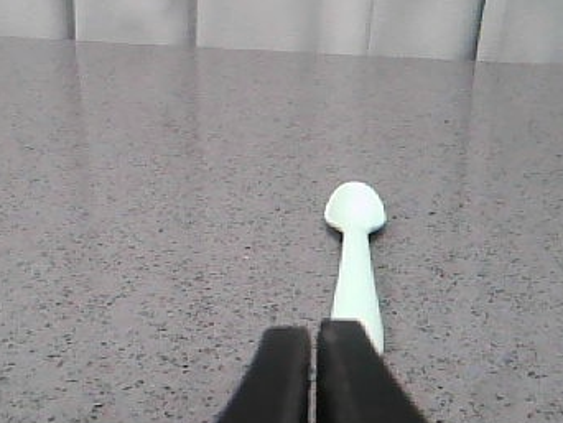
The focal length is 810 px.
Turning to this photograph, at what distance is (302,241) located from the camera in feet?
1.381

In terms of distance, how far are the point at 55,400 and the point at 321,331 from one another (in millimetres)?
210

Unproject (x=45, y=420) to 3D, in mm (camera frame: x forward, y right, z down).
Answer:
(292, -81, 72)

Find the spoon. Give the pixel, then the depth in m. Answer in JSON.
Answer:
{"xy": [358, 254], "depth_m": 0.385}

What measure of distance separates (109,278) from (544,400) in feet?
0.640

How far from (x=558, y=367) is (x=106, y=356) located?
0.178 meters

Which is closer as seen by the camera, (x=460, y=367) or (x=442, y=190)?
(x=460, y=367)

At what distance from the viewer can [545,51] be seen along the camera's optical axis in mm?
773

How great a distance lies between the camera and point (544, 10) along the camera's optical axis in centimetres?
75.5

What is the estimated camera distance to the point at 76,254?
1.318ft

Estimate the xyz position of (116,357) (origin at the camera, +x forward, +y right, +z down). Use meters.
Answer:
(0.326, -0.064, 0.057)

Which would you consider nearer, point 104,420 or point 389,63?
point 104,420

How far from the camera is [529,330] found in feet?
1.152

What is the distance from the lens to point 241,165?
1.691 ft

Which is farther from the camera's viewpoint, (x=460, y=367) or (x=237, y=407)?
(x=460, y=367)

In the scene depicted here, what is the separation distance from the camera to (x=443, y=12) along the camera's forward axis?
2.511 feet

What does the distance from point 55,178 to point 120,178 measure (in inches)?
1.48

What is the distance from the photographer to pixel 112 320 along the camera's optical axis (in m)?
0.351
